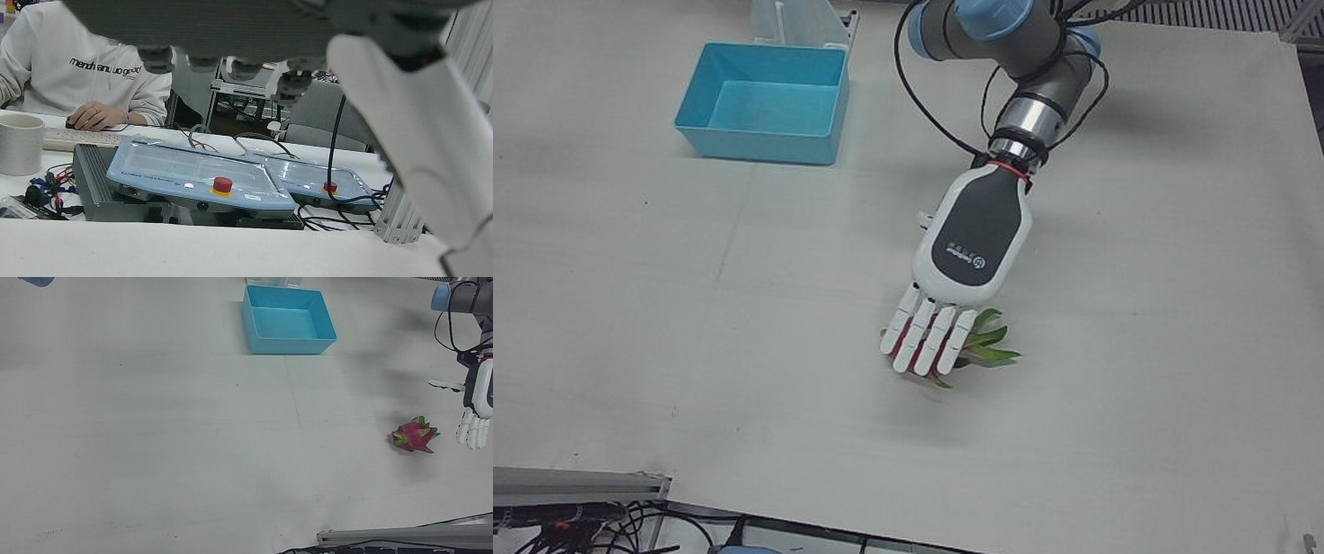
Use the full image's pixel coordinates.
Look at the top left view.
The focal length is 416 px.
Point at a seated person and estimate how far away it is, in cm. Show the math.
Location: (79, 67)
Endpoints: (0, 48), (168, 90)
Size in pixels = √((168 - 0)² + (90 - 48)²) = 173 px
Real size ≈ 55.1 cm
Depth = focal length · real size / size in pixels = 416 · 55.1 / 173 = 132.5 cm
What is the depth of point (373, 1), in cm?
6.7
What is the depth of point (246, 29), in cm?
8.8
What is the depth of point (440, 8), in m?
0.066
